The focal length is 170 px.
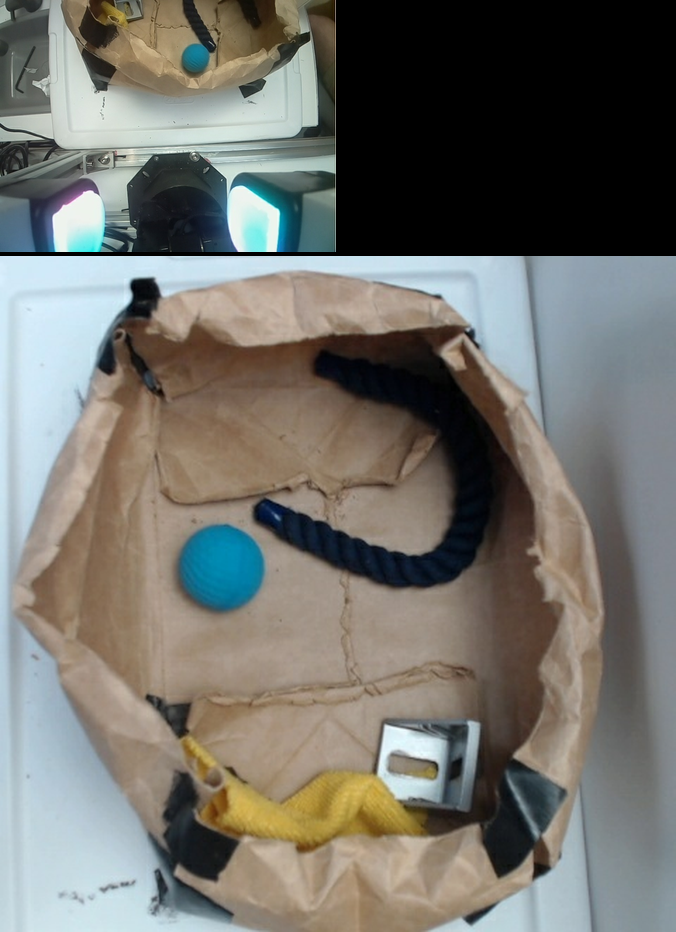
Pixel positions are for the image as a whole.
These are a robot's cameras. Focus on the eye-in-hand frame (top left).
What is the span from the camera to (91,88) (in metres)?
0.31

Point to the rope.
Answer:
(199, 23)

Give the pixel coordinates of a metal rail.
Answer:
(252, 153)

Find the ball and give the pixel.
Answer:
(195, 57)

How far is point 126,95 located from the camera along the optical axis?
12.01 inches

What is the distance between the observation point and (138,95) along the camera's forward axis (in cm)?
30.5
